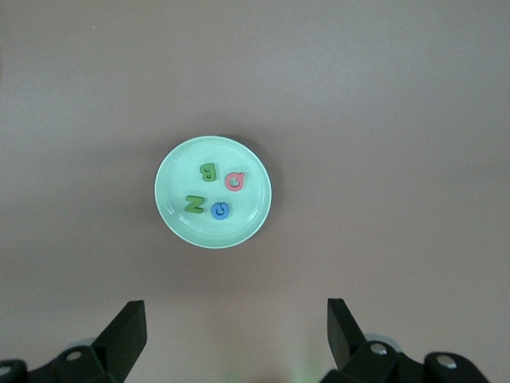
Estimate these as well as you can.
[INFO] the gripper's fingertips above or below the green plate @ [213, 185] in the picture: below
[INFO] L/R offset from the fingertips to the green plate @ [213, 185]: left by 6.2 centimetres
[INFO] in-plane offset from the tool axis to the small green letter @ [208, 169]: left by 6.9 centimetres; up by 5.6 centimetres
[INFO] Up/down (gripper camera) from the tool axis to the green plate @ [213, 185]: up
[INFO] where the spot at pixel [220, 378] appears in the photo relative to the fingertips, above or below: below
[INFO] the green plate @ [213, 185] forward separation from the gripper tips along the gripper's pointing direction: 38.2 centimetres
